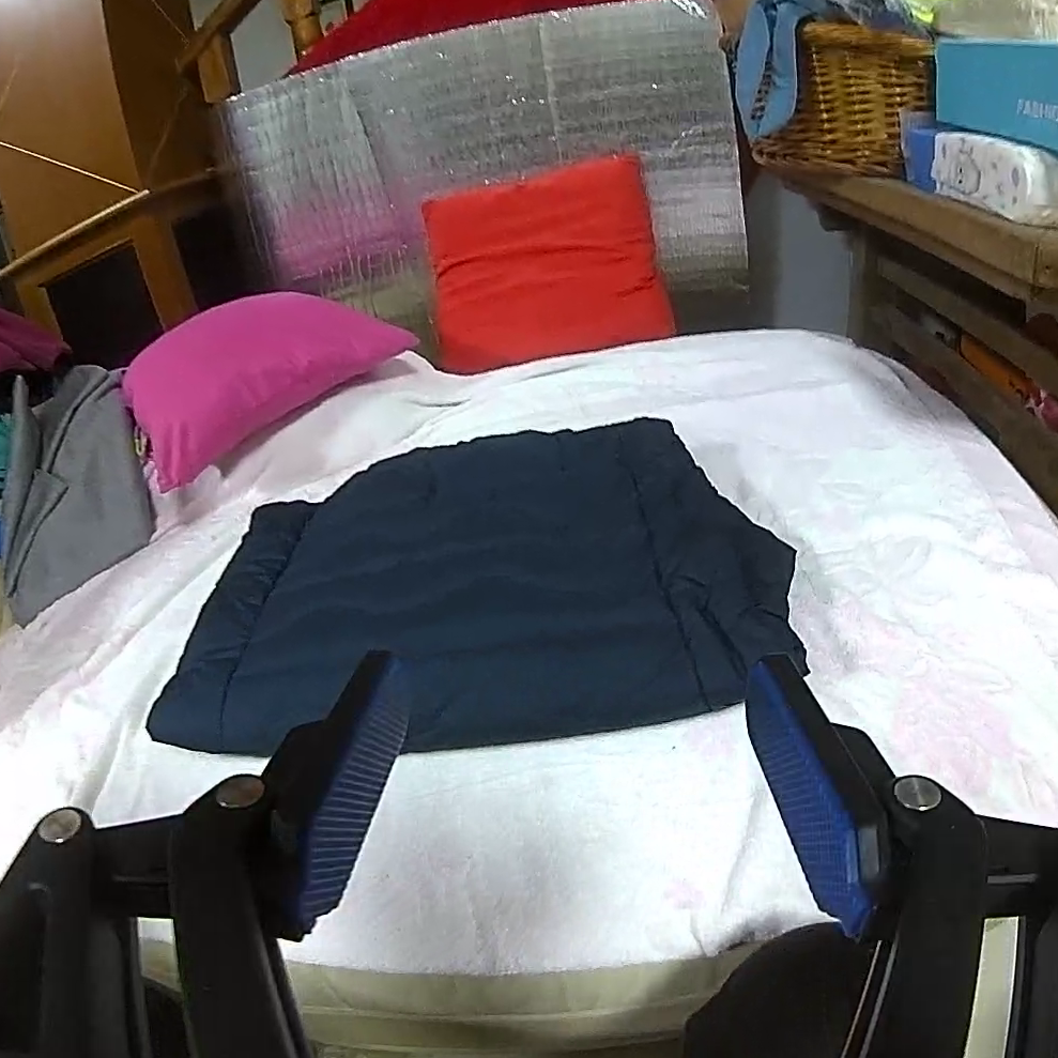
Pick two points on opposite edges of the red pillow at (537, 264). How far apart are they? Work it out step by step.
Physical size ≈ 38.9 cm
Opposite edges: (437, 283), (654, 243)
Size in pixels = √((654 - 437)² + (283 - 243)²) = 221 px
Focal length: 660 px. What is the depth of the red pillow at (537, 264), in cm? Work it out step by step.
Distance from the camera = focal length · physical size / size in pixels = 660 · 38.9 / 221 = 116.2 cm
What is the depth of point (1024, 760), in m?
0.34
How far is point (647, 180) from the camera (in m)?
1.13
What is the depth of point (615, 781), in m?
0.40
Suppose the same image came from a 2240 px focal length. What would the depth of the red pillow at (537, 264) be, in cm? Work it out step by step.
Distance from the camera = focal length · physical size / size in pixels = 2240 · 38.9 / 221 = 394.3 cm
